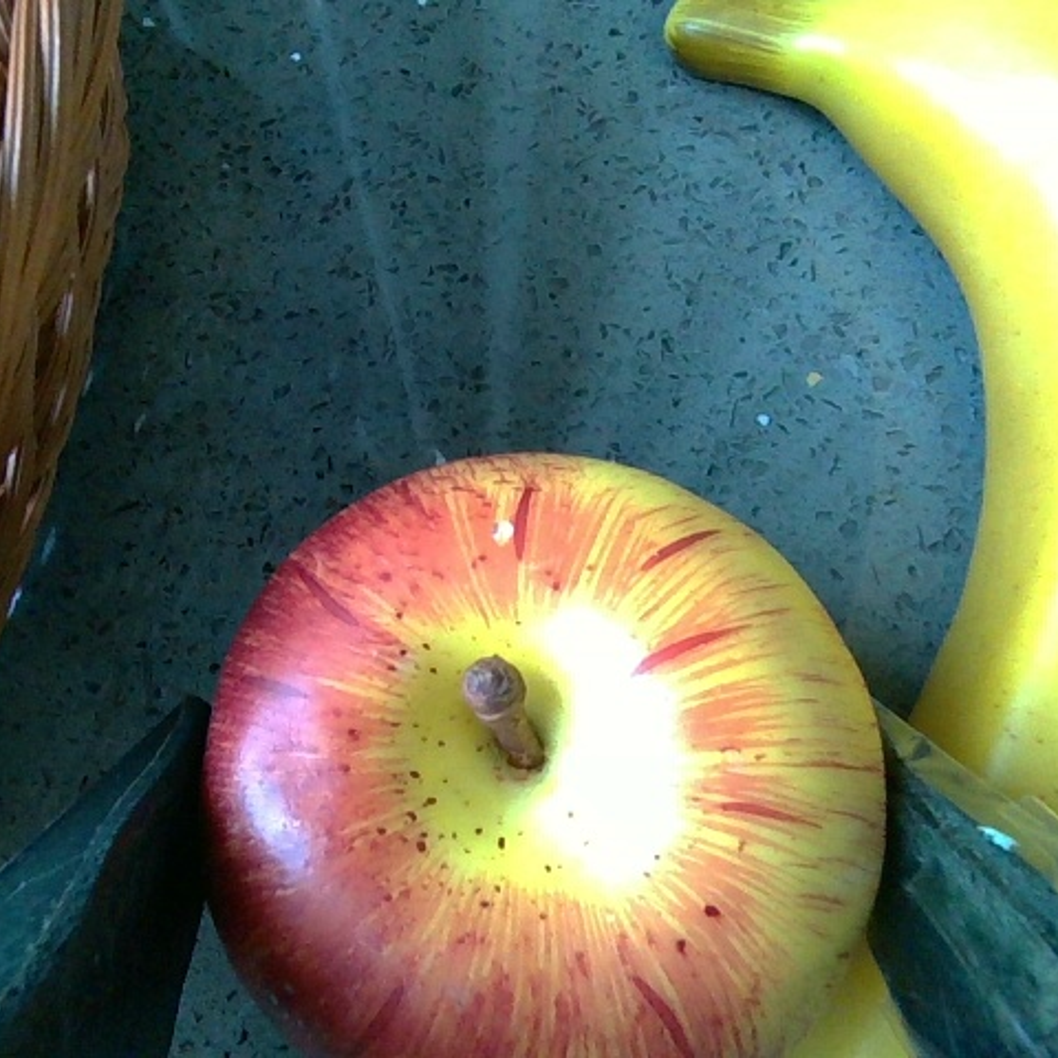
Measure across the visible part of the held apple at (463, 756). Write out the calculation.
Actual span ≈ 6.2 cm
Opposite edges: (208, 756), (880, 756)
Span in the image = 880 − 208 = 672 px
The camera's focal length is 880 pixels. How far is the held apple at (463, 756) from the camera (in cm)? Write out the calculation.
Distance from the camera = focal length × actual span ÷ span in the image = 880 × 6.2 ÷ 672 = 8.1 cm
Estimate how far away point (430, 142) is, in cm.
16.8
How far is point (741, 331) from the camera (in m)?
0.15
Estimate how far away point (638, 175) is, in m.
0.16
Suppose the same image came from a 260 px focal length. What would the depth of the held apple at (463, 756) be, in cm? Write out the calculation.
Distance from the camera = focal length × actual span ÷ span in the image = 260 × 6.2 ÷ 672 = 2.4 cm
